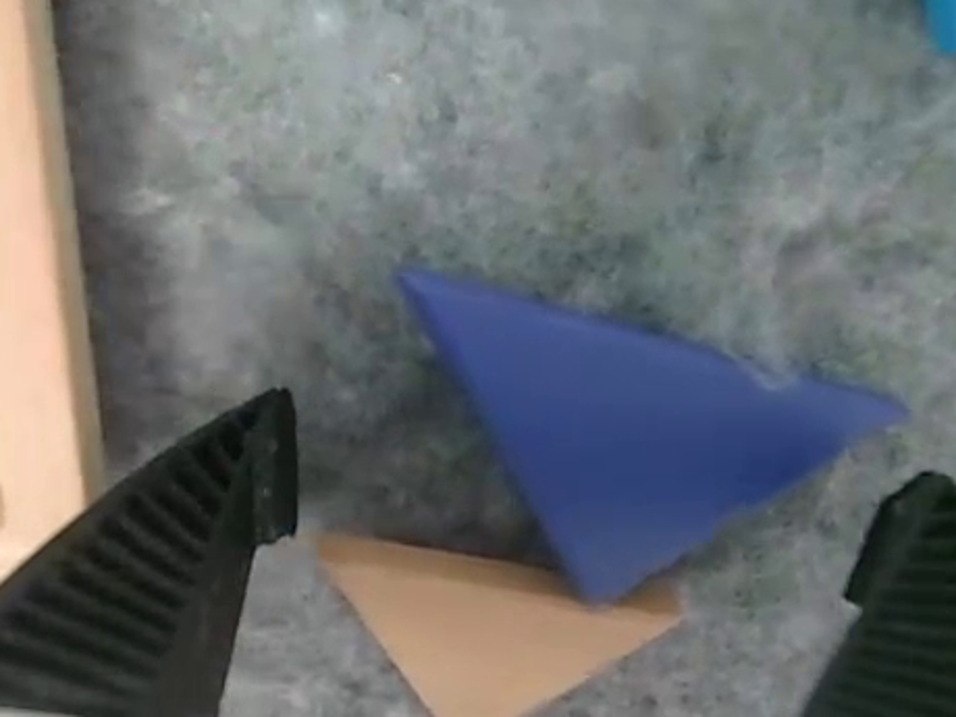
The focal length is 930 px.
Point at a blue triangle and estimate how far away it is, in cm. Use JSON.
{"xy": [634, 437], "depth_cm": 11.4}
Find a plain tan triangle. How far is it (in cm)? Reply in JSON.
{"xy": [487, 639], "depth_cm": 11.9}
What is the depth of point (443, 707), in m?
0.121
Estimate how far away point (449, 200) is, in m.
0.117
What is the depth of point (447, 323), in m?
0.112
